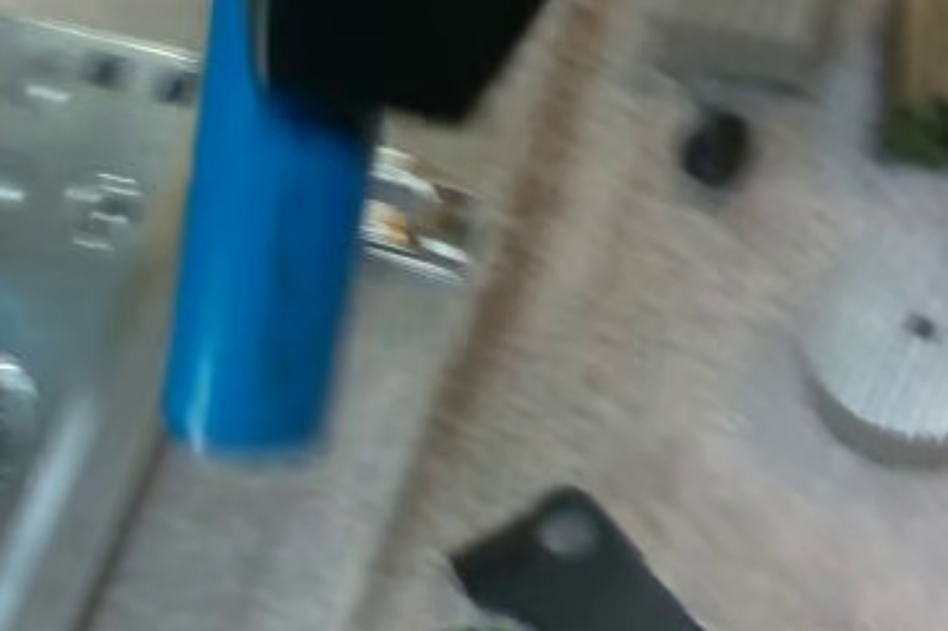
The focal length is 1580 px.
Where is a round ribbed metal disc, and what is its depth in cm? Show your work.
Position in the image: (925, 346)
Edges: (925, 232), (925, 463)
Span in the image = 463 - 232 = 231 px
Real span ≈ 5.1 cm
Distance from the camera = focal length · real span / span in the image = 1580 · 5.1 / 231 = 34.9 cm
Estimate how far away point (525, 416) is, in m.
0.393
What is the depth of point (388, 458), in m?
0.401
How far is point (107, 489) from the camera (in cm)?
39.3
